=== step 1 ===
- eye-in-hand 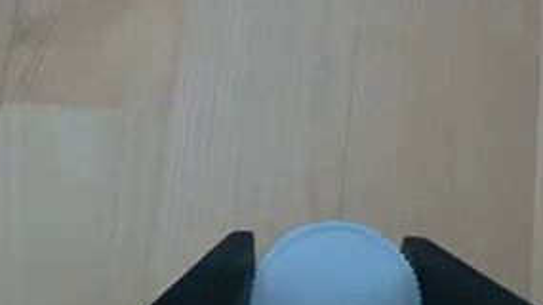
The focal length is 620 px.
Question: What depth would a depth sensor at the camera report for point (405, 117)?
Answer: Point (405, 117) sits about 15.5 cm away.

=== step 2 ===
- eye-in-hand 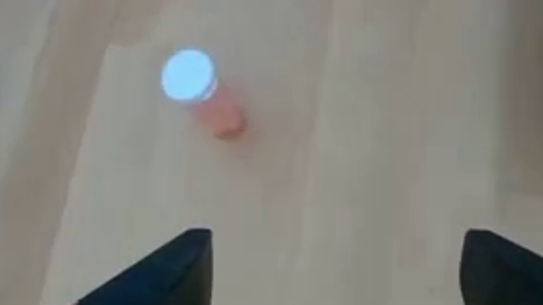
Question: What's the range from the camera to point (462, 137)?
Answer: Approximately 31.5 cm.

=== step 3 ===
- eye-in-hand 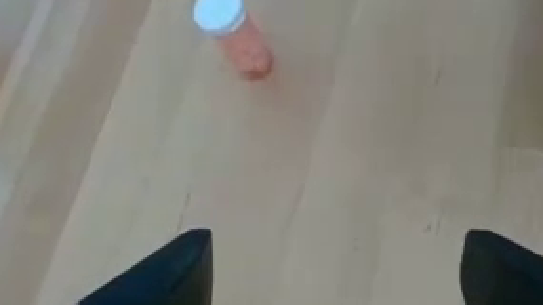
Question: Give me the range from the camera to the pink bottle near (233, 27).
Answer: I'd say 32.3 cm.

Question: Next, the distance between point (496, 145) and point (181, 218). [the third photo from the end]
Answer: Estimated: 8.0 cm.

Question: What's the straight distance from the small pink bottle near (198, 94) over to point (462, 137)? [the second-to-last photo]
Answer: Around 13.5 cm.

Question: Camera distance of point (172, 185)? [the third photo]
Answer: Depth: 36.2 cm.

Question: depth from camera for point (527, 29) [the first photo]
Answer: Approximately 15.6 cm.

